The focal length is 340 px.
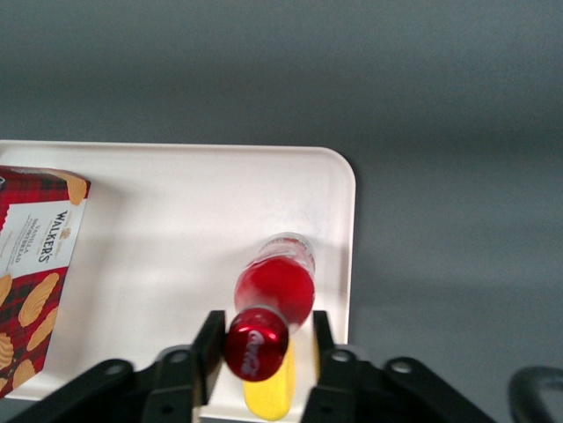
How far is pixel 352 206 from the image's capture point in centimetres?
31.2

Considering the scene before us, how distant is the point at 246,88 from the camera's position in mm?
321

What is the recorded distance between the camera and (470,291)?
12.24 inches

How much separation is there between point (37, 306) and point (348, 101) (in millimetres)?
356

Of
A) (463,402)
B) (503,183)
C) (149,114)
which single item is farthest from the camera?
(149,114)

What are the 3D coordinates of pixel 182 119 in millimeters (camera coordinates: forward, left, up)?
(329, 100, 90)

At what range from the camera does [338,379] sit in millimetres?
95

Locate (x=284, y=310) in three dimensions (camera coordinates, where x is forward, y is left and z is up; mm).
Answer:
(176, 1, -51)

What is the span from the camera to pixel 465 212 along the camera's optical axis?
30.8 cm

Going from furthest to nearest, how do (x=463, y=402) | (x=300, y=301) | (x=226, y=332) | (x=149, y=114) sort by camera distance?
1. (x=149, y=114)
2. (x=300, y=301)
3. (x=226, y=332)
4. (x=463, y=402)

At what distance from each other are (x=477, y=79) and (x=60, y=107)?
1.321ft

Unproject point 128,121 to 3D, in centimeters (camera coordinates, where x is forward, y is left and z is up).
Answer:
(33.4, 15.6, 9.0)

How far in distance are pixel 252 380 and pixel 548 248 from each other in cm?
30.1

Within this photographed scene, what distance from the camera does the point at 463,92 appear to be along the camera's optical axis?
0.303m

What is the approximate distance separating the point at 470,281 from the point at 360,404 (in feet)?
0.891

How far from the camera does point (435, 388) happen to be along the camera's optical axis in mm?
91

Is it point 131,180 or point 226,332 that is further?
point 131,180

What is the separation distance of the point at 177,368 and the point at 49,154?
336mm

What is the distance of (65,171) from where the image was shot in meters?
0.342

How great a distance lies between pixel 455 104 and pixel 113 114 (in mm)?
326

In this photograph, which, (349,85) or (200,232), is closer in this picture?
(349,85)

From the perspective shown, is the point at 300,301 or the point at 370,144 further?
the point at 370,144

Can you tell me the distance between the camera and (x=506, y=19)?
0.973 ft
